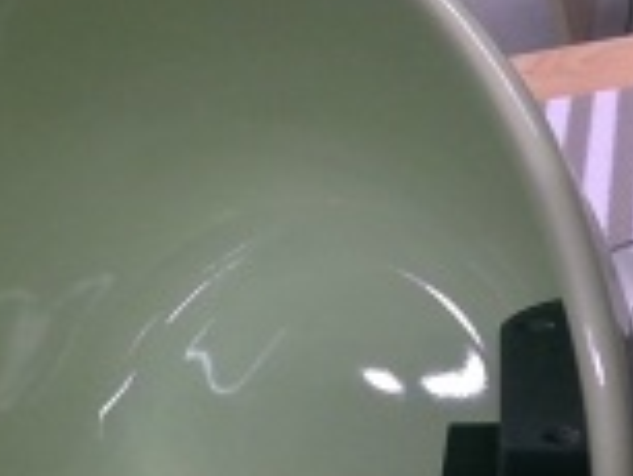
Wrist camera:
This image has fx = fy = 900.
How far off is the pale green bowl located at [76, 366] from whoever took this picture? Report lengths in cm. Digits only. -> 18.6
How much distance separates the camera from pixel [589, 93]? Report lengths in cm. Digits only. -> 41.5
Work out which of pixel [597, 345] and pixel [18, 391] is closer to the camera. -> pixel [597, 345]
